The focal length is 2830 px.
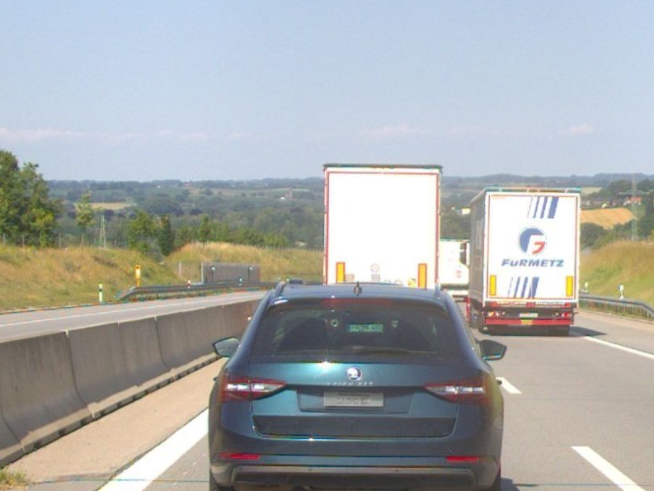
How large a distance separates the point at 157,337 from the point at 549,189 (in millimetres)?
37316

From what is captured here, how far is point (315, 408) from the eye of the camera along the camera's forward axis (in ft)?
49.9

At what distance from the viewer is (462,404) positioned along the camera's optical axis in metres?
15.2

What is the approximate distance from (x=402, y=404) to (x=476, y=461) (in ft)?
1.64

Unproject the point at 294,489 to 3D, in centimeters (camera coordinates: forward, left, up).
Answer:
(1510, 17, -130)

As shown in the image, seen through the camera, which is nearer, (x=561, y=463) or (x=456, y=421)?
(x=456, y=421)

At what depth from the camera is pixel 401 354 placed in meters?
15.3

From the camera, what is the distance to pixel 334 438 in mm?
15118

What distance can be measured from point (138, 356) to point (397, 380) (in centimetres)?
2023

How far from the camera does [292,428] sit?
597 inches

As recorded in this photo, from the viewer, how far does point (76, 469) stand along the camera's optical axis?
73.9 ft

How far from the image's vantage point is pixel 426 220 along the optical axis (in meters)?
61.3

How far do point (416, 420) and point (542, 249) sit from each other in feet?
196

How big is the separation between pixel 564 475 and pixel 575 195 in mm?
53342

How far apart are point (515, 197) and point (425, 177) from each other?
13.3 metres

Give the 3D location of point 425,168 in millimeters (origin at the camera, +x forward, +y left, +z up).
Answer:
(61085, -2127, 1639)

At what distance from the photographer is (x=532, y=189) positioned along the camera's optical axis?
74.7 m

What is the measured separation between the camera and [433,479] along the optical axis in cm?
1501

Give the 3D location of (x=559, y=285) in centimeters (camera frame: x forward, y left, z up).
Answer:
(7459, -614, -104)
